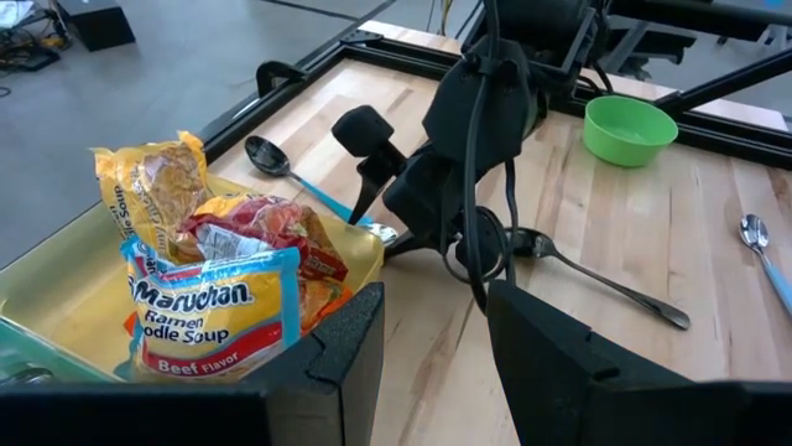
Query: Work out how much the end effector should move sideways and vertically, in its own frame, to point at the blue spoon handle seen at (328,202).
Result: left by 3.6 inches and down by 3.0 inches
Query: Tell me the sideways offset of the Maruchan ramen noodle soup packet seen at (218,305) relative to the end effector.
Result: left by 4.8 inches
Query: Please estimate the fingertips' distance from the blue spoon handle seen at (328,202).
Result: 14.4 inches
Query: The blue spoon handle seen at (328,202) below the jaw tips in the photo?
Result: no
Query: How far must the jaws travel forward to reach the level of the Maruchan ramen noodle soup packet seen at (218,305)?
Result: 4.6 inches
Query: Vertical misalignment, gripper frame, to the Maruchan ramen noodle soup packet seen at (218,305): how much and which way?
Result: down by 2.9 inches
